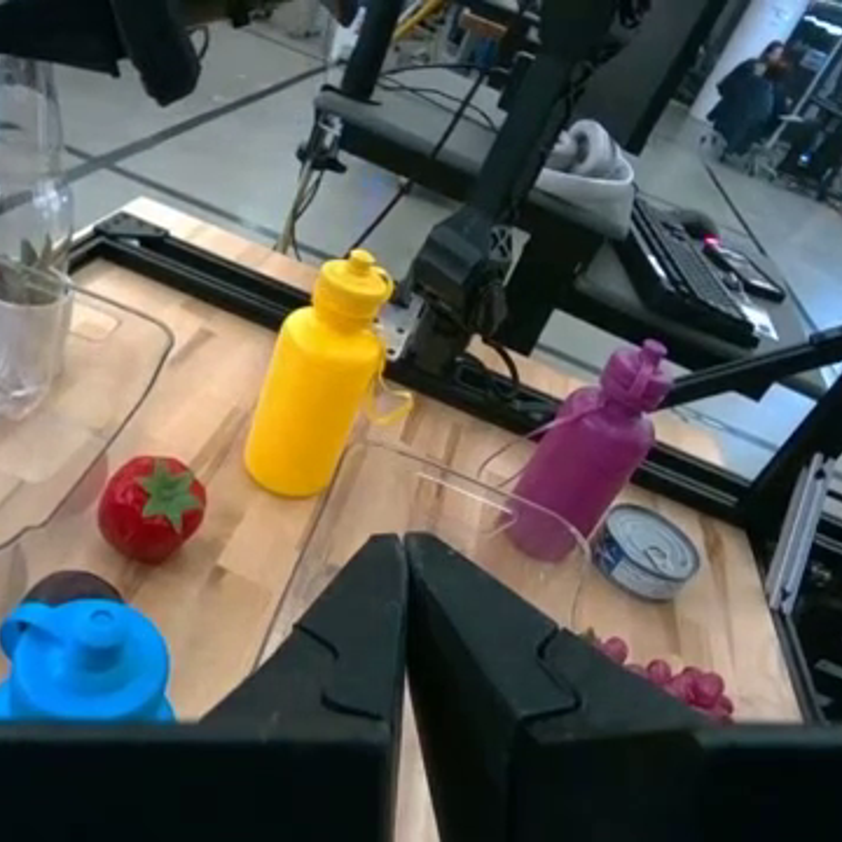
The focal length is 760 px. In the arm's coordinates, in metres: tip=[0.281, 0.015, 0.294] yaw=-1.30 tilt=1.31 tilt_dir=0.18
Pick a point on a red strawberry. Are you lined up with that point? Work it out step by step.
Red strawberry: at (150, 513)
Spot straight below the gripper: below the picture
Offset right in the picture ≈ -0.049 m
Offset up in the picture ≈ 0.268 m
Picture right, in the arm's axes = (cos(yaw), sin(yaw)) = (cos(-1.30), sin(-1.30)) = (0.267, -0.964)
Picture up, in the arm's axes = (-sin(yaw), cos(yaw)) = (0.964, 0.267)
Move = offset right · picture right + offset up · picture up = -0.049 · (0.267, -0.964) + 0.268 · (0.964, 0.267) = (0.245, 0.119) m
New position = tip + move = (0.281, 0.015) + (0.245, 0.119) = (0.526, 0.134) m
Length of the move = √(0.245² + 0.119²) = 0.272 m
Lined up (within 0.02 m)? 0.272 ≥ 0.02, so no
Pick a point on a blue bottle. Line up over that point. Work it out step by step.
Blue bottle: at (83, 646)
Spot straight below the gripper: below the picture
Offset right in the picture ≈ -0.050 m
Offset up in the picture ≈ 0.064 m
Picture right, in the arm's axes = (cos(yaw), sin(yaw)) = (cos(-1.30), sin(-1.30)) = (0.267, -0.964)
Picture up, in the arm's axes = (-sin(yaw), cos(yaw)) = (0.964, 0.267)
Move = offset right · picture right + offset up · picture up = -0.050 · (0.267, -0.964) + 0.064 · (0.964, 0.267) = (0.048, 0.065) m
New position = tip + move = (0.281, 0.015) + (0.048, 0.065) = (0.329, 0.080) m
Length of the move = √(0.048² + 0.065²) = 0.081 m
Lined up before the move (within 0.02 m)? 0.081 ≥ 0.02, so no
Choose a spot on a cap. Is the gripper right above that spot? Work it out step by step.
Cap: at (354, 288)
Spot straight below the gripper: below the picture
Offset right in the picture ≈ 0.043 m
Offset up in the picture ≈ 0.382 m
Picture right, in the arm's axes = (cos(yaw), sin(yaw)) = (cos(-1.30), sin(-1.30)) = (0.267, -0.964)
Picture up, in the arm's axes = (-sin(yaw), cos(yaw)) = (0.964, 0.267)
Move = offset right · picture right + offset up · picture up = 0.043 · (0.267, -0.964) + 0.382 · (0.964, 0.267) = (0.380, 0.061) m
New position = tip + move = (0.281, 0.015) + (0.380, 0.061) = (0.661, 0.076) m
Length of the move = √(0.380² + 0.061²) = 0.385 m
Lined up (within 0.02 m)? 0.385 ≥ 0.02, so no
